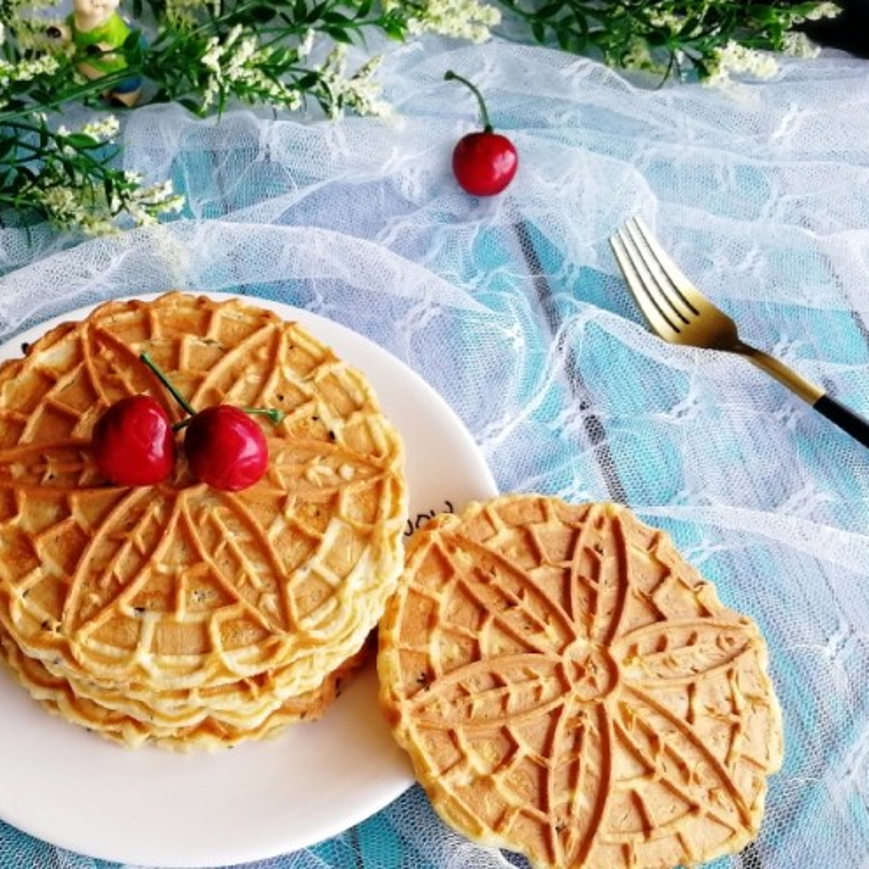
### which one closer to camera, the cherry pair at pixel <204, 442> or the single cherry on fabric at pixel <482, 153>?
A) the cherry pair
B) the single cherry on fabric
A) the cherry pair

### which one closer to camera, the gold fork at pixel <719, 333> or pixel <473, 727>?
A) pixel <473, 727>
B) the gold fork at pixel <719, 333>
A) pixel <473, 727>

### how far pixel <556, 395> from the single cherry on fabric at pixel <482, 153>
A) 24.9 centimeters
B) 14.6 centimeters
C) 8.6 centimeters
C) 8.6 centimeters

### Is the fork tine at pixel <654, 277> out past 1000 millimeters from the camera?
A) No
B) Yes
A) No

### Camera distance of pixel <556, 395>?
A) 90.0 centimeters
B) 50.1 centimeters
B) 50.1 centimeters

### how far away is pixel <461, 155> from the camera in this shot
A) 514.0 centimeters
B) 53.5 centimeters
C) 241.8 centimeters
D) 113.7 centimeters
B) 53.5 centimeters

